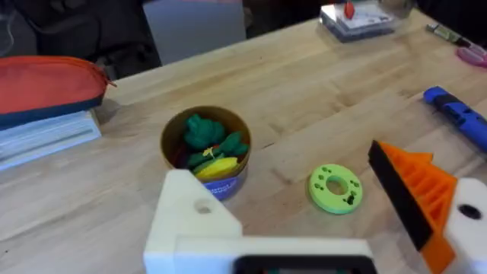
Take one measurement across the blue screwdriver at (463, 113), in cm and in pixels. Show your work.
True size ≈ 4.6 cm
Edge pixels: (453, 124), (469, 107)
Size in pixels = √((469 − 453)² + (124 − 107)²) = 23 px
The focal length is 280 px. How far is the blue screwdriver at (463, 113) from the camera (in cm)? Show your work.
Depth = focal length × true size / size in pixels = 280 × 4.6 / 23 = 56.0 cm
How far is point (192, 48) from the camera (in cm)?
162.4
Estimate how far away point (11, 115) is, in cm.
45.0
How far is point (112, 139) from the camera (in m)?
0.530
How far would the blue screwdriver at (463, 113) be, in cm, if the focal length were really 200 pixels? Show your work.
Depth = focal length × true size / size in pixels = 200 × 4.6 / 23 = 40.0 cm
